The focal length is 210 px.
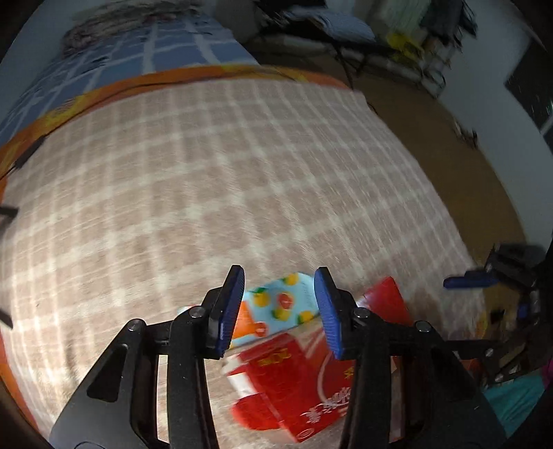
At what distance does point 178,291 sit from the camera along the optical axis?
5.23 inches

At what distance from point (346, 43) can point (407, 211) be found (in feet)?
2.70

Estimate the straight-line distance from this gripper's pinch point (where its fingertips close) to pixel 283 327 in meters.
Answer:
0.04

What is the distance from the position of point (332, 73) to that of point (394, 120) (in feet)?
1.66

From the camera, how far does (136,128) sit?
0.614 feet

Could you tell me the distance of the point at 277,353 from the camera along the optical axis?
0.11 metres

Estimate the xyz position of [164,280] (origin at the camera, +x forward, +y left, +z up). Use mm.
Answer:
(133, 81, -44)

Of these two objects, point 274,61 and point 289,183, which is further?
point 274,61

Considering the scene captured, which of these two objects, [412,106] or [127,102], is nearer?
[127,102]

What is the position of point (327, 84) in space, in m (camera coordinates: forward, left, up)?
(0.383, -0.107, 0.289)

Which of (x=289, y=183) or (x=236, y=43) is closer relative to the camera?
(x=289, y=183)

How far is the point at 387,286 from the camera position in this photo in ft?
0.49

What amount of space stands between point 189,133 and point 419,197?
0.31m

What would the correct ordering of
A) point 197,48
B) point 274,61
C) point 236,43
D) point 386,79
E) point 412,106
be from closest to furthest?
point 197,48 < point 236,43 < point 274,61 < point 412,106 < point 386,79

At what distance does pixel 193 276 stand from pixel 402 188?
273 mm

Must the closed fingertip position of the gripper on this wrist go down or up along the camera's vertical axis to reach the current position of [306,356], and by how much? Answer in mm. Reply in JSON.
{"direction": "down", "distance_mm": 50}

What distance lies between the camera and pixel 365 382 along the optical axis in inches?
1.67

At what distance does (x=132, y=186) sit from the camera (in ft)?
0.52

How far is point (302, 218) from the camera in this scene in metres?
0.19

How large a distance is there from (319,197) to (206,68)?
0.31 metres

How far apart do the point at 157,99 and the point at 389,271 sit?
0.34m

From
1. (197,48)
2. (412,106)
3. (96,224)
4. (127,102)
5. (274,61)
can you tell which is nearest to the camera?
(96,224)

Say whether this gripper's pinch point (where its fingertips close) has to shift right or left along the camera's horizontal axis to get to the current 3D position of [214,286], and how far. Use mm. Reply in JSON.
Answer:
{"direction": "left", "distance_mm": 45}

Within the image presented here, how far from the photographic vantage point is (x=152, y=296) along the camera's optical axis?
4.93 inches

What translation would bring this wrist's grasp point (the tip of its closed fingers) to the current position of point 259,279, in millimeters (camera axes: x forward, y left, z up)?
(22, 13, -10)

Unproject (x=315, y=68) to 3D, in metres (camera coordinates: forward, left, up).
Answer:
(1.123, -0.247, 0.984)

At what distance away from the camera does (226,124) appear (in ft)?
0.72
